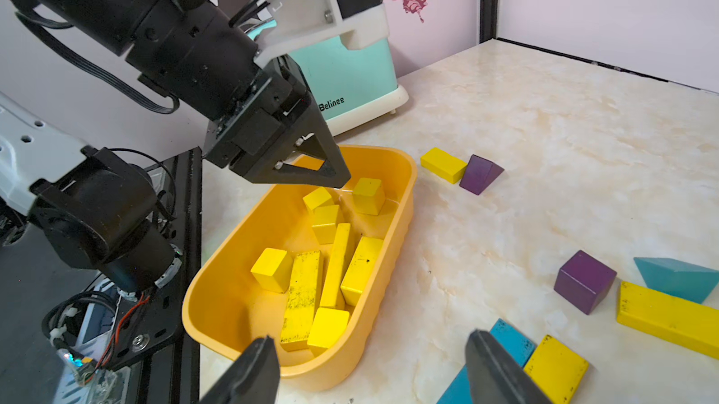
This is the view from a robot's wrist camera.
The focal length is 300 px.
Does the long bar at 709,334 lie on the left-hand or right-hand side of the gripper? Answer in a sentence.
Relative to the end effector, the long bar at 709,334 falls on the right.
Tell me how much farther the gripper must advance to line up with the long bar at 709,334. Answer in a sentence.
The along-axis distance from the fingertips to the long bar at 709,334 works out to 0.082 meters.
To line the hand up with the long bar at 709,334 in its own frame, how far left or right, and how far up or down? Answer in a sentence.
Aligning the claw with the long bar at 709,334 in the tool frame takes 0.232 meters right and 0.095 meters down.
